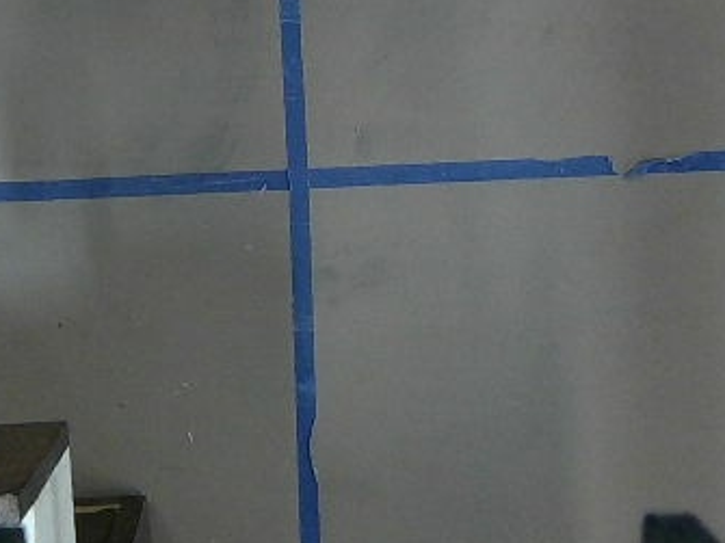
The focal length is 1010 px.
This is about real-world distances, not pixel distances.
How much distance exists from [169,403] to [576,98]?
0.818ft

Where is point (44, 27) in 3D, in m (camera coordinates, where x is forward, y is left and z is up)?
(0.463, 0.153, 0.117)

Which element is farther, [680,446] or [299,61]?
[680,446]

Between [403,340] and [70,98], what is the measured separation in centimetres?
20.2

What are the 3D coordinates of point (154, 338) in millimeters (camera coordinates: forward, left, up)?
(493, 102, -33)

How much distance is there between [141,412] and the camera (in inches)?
19.62

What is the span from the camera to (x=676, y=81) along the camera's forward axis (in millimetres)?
500

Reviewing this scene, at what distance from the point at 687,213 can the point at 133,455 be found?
0.977 ft

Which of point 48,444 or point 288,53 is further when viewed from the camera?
point 288,53

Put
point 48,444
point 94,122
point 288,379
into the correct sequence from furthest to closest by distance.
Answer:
point 288,379
point 94,122
point 48,444

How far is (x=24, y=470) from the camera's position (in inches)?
13.59

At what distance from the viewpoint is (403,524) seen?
521mm

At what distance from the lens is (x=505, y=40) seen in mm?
488

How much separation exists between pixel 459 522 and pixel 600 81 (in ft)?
0.752

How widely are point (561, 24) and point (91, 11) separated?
227 millimetres

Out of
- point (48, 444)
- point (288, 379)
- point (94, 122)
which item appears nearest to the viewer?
point (48, 444)

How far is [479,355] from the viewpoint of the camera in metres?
0.512

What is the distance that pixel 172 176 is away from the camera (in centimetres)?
48.2

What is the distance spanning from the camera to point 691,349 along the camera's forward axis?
523mm

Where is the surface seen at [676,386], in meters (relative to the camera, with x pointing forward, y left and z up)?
(0.525, -0.154, -0.056)

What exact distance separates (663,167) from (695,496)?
0.166 m

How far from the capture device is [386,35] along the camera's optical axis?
0.482m
